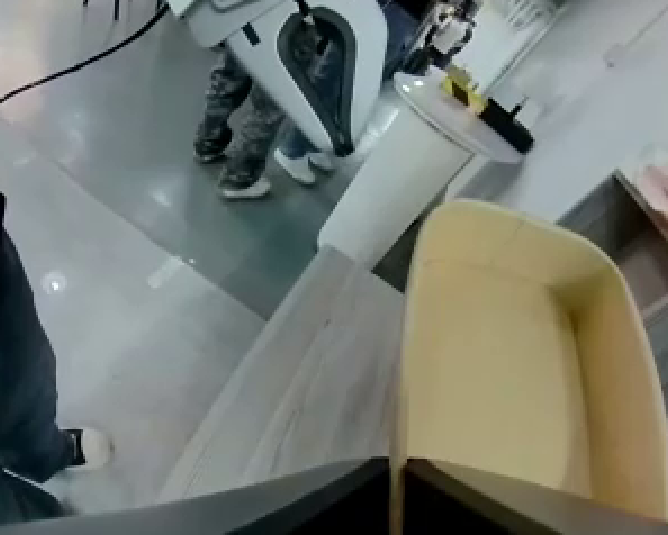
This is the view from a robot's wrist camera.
1. Is point (450,484) located more distant from the camera compared to the beige container at pixel (531,365)? (Y/N)
N
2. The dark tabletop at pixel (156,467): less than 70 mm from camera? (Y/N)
Not found
